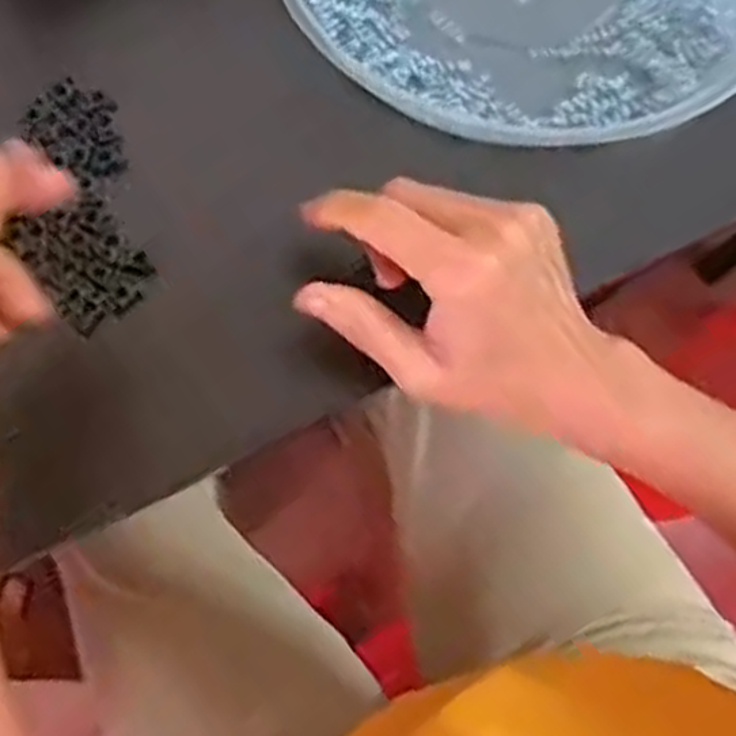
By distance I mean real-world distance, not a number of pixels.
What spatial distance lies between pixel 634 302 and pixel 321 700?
0.429 m

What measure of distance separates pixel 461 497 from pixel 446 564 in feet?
0.135

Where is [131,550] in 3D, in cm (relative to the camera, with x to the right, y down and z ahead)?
(-14.2, 10.9, 60.6)

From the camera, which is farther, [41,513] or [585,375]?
[41,513]

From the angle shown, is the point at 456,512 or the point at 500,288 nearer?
the point at 500,288

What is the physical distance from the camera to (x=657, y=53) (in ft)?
1.514

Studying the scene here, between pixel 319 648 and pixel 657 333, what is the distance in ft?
1.313

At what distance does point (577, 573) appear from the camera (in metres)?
0.622

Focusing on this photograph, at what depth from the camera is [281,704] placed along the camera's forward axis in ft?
1.910

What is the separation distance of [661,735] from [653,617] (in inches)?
7.04

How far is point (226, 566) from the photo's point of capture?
633 mm

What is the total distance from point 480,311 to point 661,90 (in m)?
0.162

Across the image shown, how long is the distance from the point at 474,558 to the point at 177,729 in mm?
197

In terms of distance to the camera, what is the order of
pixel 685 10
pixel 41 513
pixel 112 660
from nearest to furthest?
pixel 685 10 → pixel 41 513 → pixel 112 660

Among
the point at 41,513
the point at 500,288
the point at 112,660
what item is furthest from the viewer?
the point at 112,660

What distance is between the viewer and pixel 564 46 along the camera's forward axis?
46.3 centimetres

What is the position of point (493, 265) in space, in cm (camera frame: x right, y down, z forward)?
(4.3, -3.7, 36.1)

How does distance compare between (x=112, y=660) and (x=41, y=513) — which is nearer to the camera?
(x=41, y=513)

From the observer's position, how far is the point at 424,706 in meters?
0.484

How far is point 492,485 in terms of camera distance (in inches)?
24.66

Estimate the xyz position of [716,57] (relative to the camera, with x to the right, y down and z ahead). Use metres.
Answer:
(0.153, -0.138, 0.456)

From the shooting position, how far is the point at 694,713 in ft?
1.482

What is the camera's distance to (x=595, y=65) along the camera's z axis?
0.460 meters
